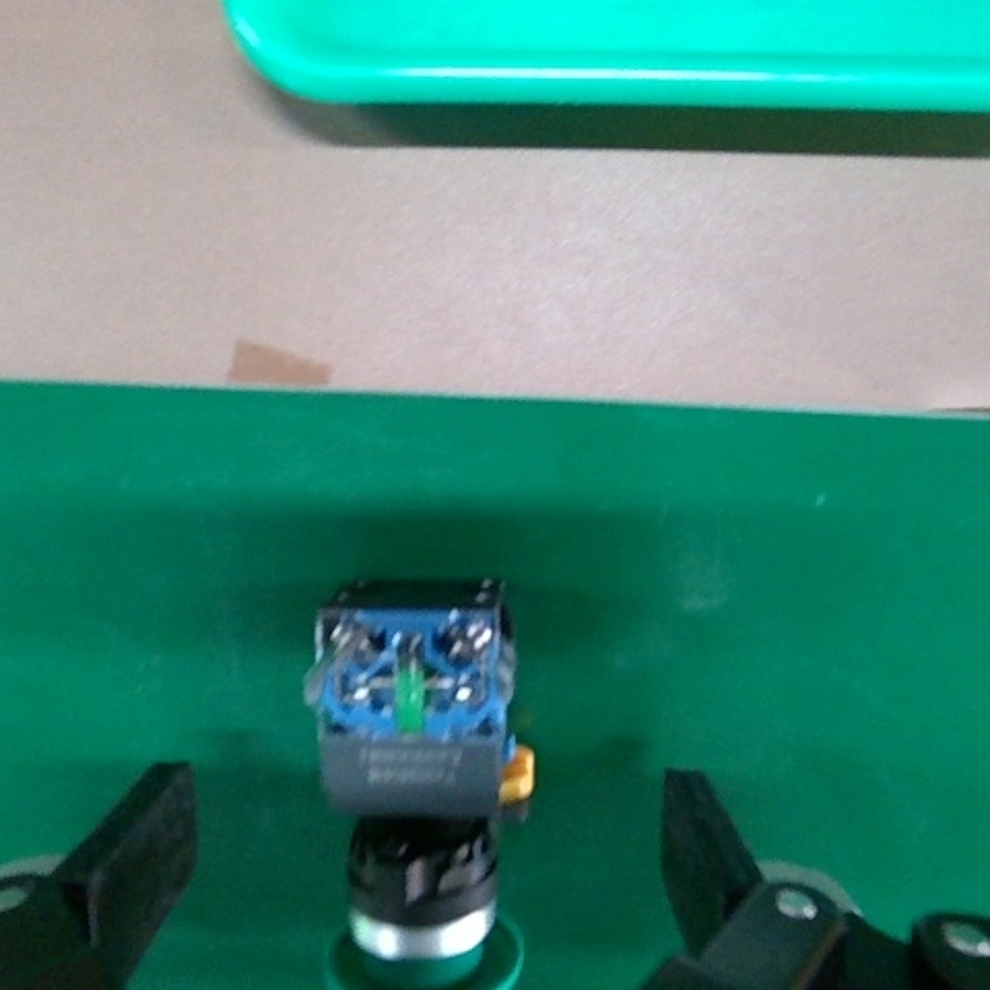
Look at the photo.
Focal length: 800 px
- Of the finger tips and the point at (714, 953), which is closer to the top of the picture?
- the finger tips
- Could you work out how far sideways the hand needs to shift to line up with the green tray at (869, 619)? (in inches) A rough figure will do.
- 3 in to the right
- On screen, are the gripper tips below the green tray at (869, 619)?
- yes
